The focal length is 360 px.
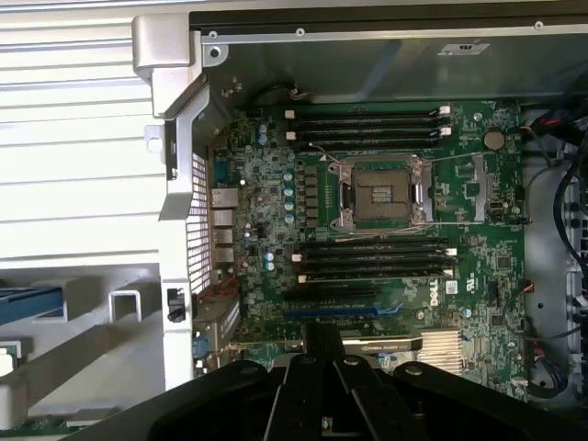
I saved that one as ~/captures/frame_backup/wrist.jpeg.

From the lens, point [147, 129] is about 22.2 cm away.
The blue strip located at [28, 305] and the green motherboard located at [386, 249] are 31.9 cm apart.
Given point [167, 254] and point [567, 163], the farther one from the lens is point [567, 163].
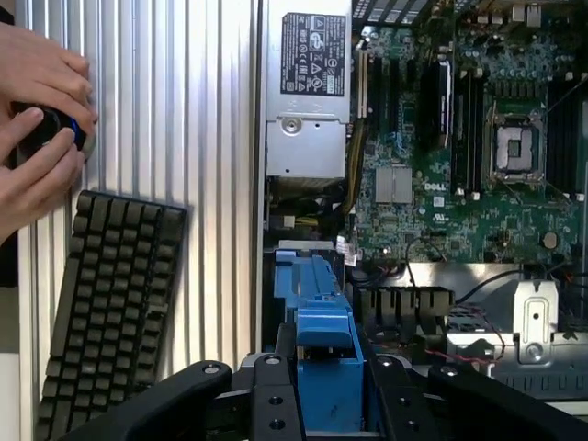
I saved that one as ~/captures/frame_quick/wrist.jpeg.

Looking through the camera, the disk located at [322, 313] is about 13.3 cm away.
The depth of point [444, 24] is 38.7 cm.
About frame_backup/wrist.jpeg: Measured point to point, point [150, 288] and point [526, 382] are 39.1 cm apart.
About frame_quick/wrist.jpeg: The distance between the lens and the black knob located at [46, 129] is 38.5 cm.
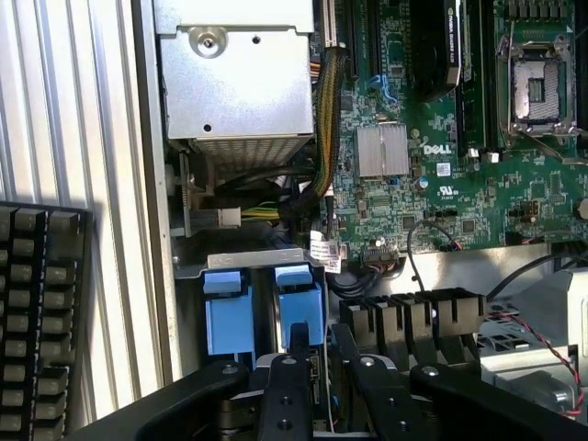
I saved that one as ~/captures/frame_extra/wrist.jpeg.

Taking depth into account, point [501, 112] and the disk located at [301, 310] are 28.5 cm apart.
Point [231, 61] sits 15.3 cm from the camera.
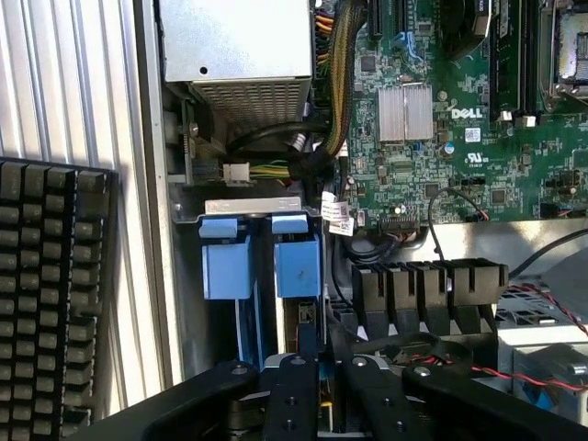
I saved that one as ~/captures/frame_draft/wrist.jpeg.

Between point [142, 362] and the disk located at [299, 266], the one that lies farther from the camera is point [142, 362].
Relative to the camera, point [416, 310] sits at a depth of 24.1 cm.
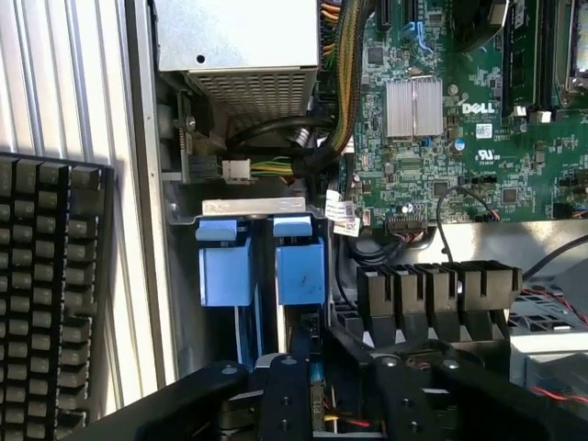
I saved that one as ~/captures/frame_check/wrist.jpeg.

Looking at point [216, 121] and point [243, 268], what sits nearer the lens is point [243, 268].
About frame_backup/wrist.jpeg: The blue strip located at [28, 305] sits 29.7 cm from the camera.
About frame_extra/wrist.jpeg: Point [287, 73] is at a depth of 15.7 cm.
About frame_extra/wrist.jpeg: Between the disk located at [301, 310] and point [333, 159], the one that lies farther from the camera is point [333, 159].
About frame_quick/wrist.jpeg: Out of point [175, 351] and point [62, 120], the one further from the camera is point [175, 351].
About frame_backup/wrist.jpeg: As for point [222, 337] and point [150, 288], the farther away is point [150, 288].
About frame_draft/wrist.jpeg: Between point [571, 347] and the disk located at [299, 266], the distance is 15.2 cm.
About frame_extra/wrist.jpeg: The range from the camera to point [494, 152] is 31.5 cm.
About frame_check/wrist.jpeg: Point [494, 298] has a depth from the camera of 22.8 cm.
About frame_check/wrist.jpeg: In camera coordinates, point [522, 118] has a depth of 28.9 cm.
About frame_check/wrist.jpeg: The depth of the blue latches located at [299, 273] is 16.0 cm.
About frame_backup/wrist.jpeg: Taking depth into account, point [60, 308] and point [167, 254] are 20.4 cm apart.
